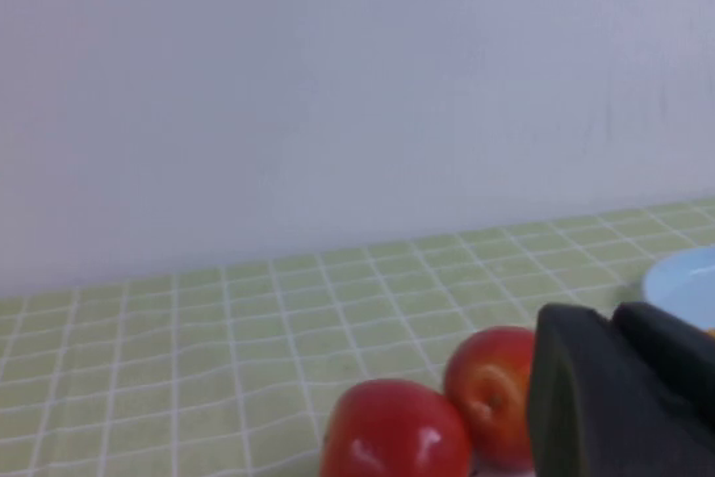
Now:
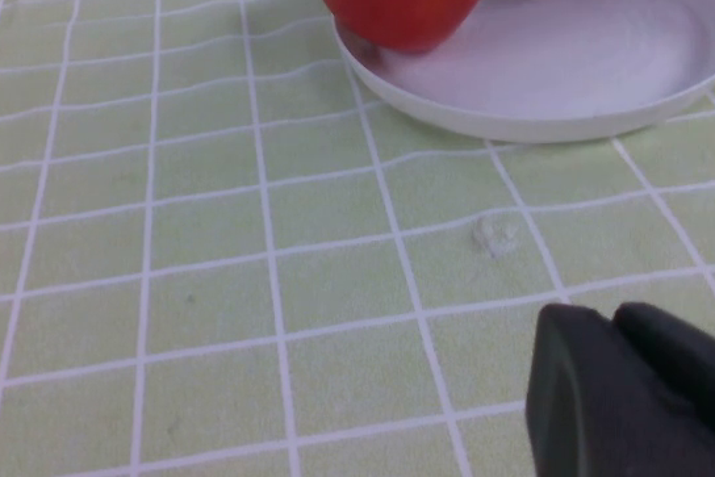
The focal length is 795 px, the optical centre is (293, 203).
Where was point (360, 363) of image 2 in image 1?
out of view
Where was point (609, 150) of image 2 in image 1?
out of view
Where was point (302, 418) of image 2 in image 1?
out of view
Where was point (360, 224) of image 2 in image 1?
out of view
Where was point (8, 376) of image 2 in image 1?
out of view
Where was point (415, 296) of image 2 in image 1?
out of view
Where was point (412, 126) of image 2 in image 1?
out of view
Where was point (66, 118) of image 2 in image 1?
out of view
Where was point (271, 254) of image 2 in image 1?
out of view
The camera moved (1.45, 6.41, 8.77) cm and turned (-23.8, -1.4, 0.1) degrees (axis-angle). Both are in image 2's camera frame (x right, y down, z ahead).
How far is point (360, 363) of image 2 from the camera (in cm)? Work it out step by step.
In image 1: out of view, so can't triangulate
Depth by eye ≈ 26.4 cm
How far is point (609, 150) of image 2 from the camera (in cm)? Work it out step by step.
In image 1: out of view, so can't triangulate
Depth by eye ≈ 32.3 cm
